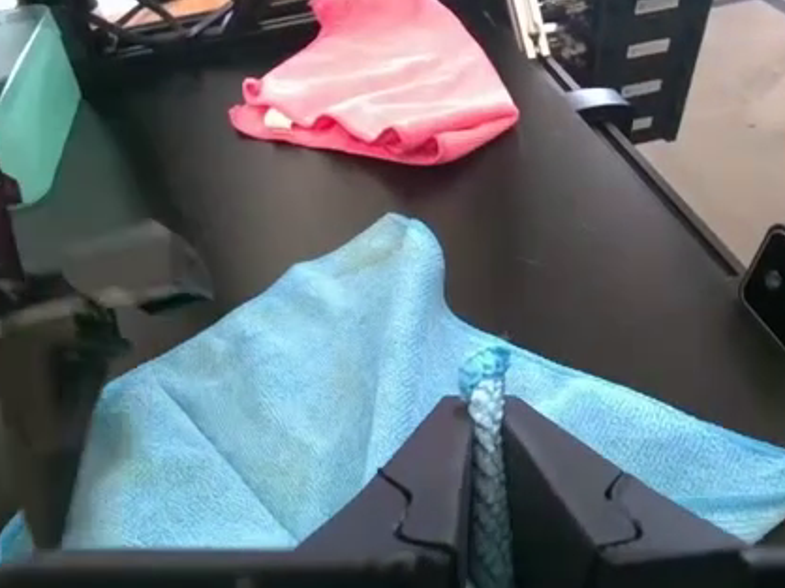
end effector approach distance the light blue microfiber towel at <367, 410> = 14.0cm.
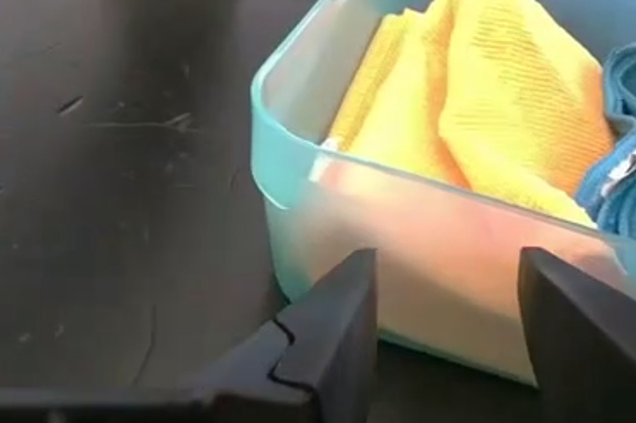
end effector approach distance the tray at <414, 278> = 1.8cm.
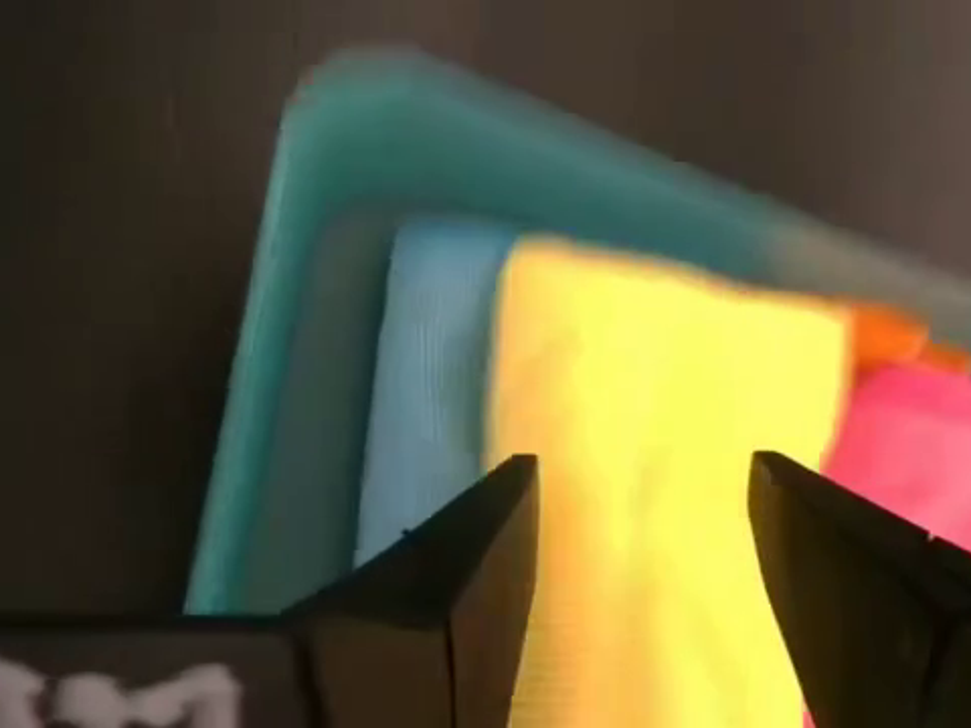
end effector approach distance the pink towel at <941, 445> = 6.2cm.
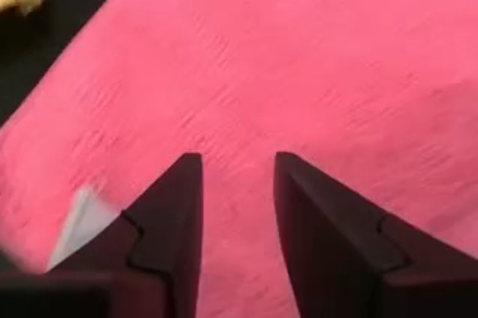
end effector approach distance the pink towel at <388, 15> = 5.7cm.
